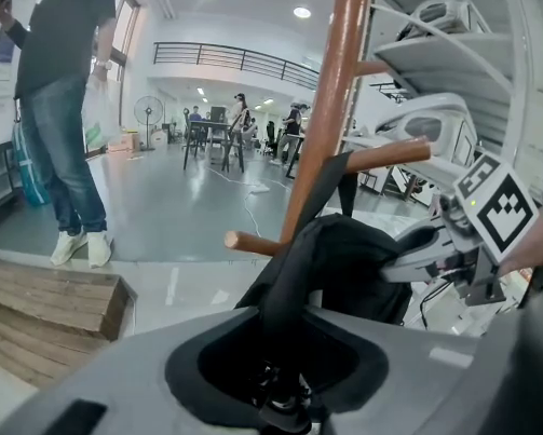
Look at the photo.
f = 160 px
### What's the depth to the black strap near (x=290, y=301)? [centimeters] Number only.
9.3

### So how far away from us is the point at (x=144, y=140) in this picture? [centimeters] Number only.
361.9

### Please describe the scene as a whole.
In the foreground, a black fabric item with a strap hangs on a brown wooden stand with pegs, and a device bearing a black-and-white square marker is on the right. A person in jeans and light-coloured shoes stands on the left near a wooden step. Behind them, a large room with a grey floor contains tables, chairs, a standing fan and several people, with a railed balcony above.

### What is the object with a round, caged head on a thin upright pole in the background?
A standing fan.

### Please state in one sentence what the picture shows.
The picture shows a close view of a gripper at a wooden stand holding a black fabric item with a strap, inside a bright, spacious room with several people.

